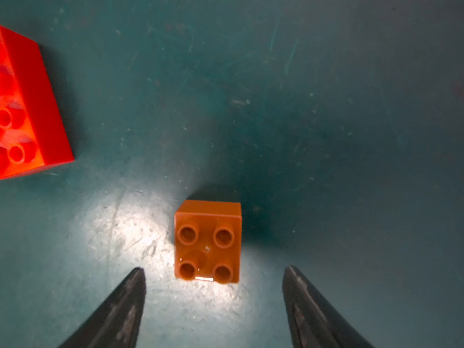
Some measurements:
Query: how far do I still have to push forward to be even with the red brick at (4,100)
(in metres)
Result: 0.040 m from the fingertips.
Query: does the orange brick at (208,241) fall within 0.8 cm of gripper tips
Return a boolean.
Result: False
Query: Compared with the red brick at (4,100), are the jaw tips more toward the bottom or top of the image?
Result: The jaw tips are closer to the bottom edge than the red brick at (4,100).
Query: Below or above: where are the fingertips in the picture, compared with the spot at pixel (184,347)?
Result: In the picture, the fingertips are above the spot at pixel (184,347).
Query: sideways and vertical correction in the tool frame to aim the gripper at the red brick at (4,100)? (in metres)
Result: It's 0.103 m to the left and 0.072 m up in the gripper's frame.
